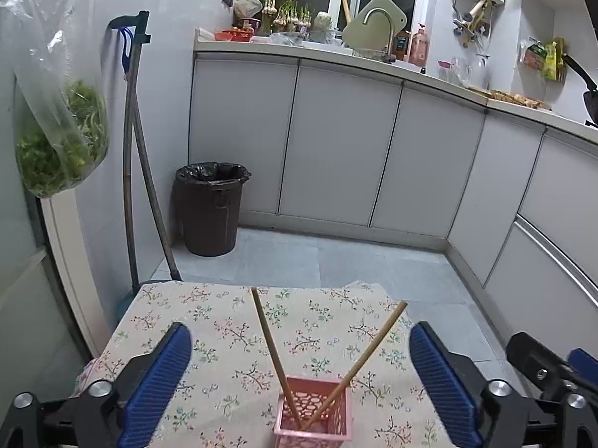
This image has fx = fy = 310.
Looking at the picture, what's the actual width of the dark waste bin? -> 0.224 metres
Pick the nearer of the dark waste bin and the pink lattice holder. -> the pink lattice holder
